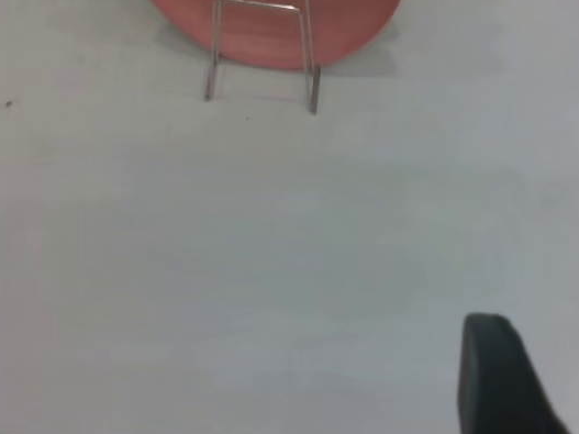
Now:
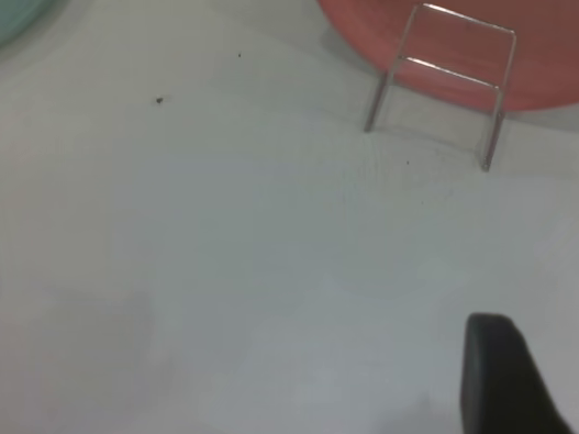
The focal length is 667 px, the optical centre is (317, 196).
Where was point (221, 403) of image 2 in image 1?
[110, 341]
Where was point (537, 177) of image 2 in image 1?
[356, 112]
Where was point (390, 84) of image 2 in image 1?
[220, 59]
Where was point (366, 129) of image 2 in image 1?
[206, 98]
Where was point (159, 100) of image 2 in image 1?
[8, 104]
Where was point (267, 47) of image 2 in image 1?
[106, 50]
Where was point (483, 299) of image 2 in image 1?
[333, 208]
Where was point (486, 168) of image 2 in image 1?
[314, 112]
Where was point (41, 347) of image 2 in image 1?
out of view
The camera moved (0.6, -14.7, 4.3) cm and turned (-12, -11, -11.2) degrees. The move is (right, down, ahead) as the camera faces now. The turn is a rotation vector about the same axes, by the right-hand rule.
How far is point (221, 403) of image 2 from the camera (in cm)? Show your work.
In image 1: (110, 341)
Lens distortion: small
Corrected for the turn = (110, 341) rotated by (12, 11, 11.2) degrees = (237, 168)
Disparity in y = 168 - 403 = -235 px
Pixels from centre = 168 - 196 = -28 px
Depth = (focal length · move down - pixels from centre · move ahead) / disparity = (667 · (-14.7) - (-28) · 4.3) / (-235) = (-9804.9 - (-120.4)) / (-235) = -9684.5 / (-235) = 41.2 cm
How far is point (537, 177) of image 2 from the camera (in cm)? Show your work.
In image 1: (356, 112)
Lens distortion: small
Corrected for the turn = (356, 112) rotated by (12, 11, 11.2) degrees = (524, -18)
Disparity in y = -18 - 177 = -195 px
Pixels from centre = -18 - 196 = -214 px
Depth = (focal length · move down - pixels from centre · move ahead) / disparity = (667 · (-14.7) - (-214) · 4.3) / (-195) = (-9804.9 - (-920.2)) / (-195) = -8884.7 / (-195) = 45.6 cm
